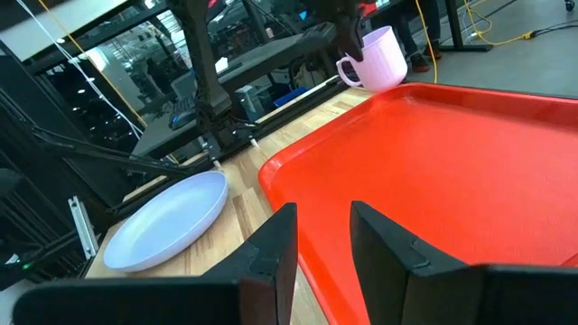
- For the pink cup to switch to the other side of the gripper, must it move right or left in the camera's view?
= left
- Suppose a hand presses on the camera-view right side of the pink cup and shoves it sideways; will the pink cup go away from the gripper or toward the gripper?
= toward the gripper
